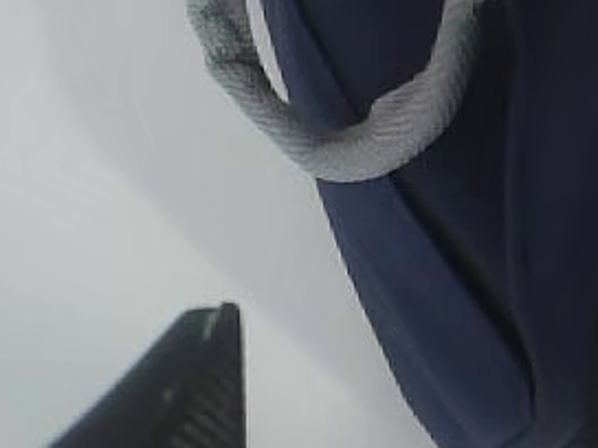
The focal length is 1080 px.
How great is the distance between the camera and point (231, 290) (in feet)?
1.492

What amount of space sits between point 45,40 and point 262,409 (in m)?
0.184

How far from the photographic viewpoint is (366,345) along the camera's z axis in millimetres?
447

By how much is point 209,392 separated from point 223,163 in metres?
0.362

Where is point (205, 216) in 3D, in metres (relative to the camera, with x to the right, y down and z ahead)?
(-0.039, -0.004, 0.460)

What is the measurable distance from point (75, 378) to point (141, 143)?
0.323 feet

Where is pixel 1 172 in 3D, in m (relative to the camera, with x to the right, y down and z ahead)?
(-0.125, -0.023, 0.470)

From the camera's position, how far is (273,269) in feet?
1.493

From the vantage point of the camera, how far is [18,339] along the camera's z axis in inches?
18.06

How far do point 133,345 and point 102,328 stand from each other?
15 millimetres

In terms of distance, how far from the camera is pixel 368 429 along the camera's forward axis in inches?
17.41

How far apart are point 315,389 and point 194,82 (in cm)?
14.0

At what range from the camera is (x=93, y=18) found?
47.7 cm

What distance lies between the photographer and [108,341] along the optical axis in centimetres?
45.6

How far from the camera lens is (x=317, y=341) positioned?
17.67 inches

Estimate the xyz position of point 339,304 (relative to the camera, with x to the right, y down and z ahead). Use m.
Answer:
(0.017, 0.033, 0.450)

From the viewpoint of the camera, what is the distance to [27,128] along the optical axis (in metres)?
0.472
